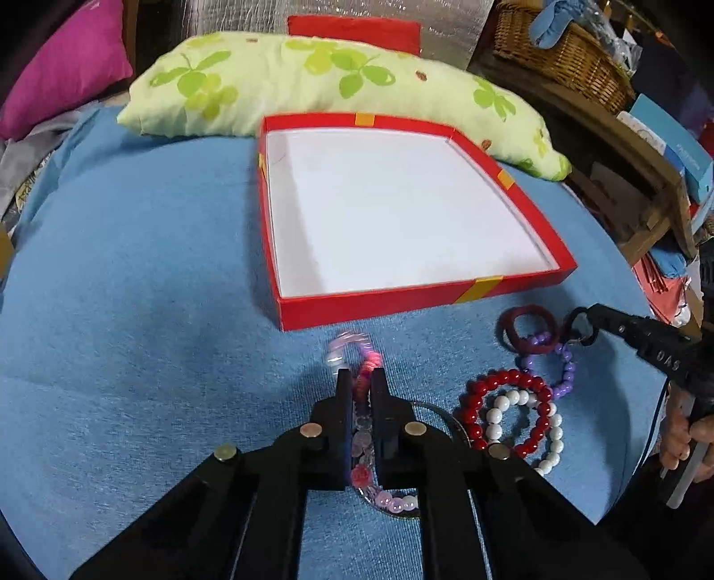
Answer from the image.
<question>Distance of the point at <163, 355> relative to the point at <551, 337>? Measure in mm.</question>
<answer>263mm.</answer>
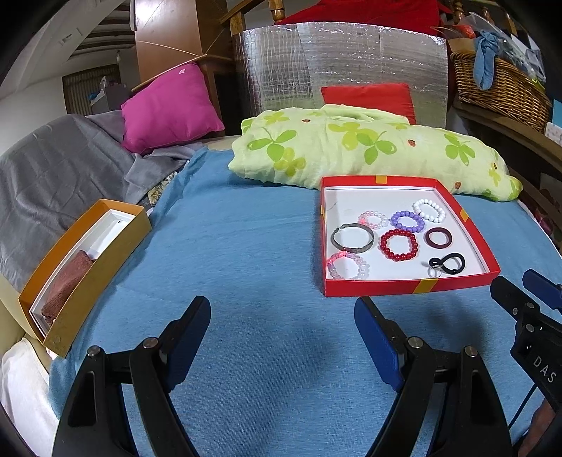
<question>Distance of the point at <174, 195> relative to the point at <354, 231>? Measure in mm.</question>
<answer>452mm.</answer>
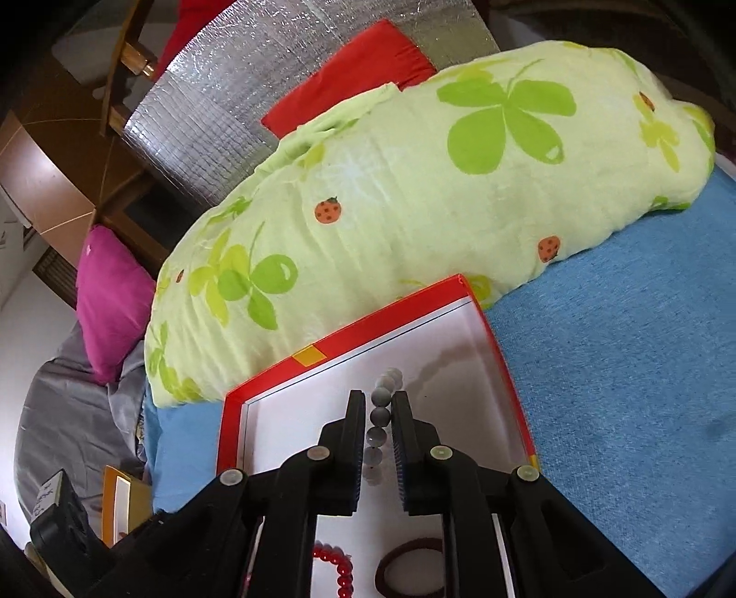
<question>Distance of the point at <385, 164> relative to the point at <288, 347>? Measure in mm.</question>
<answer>172mm.</answer>
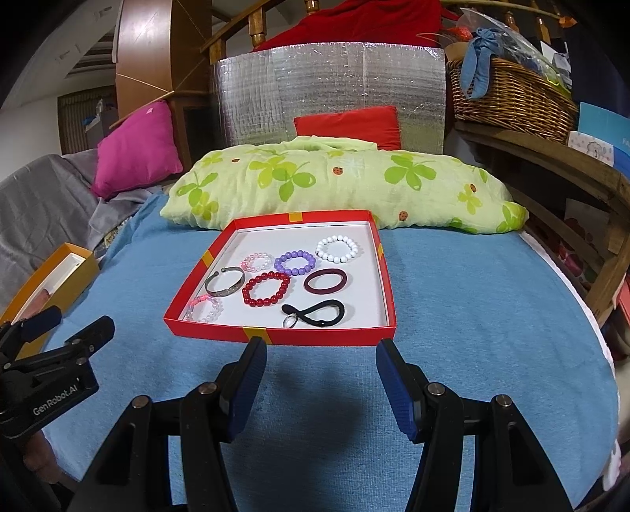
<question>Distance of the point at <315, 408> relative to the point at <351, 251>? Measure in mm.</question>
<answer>232mm.</answer>
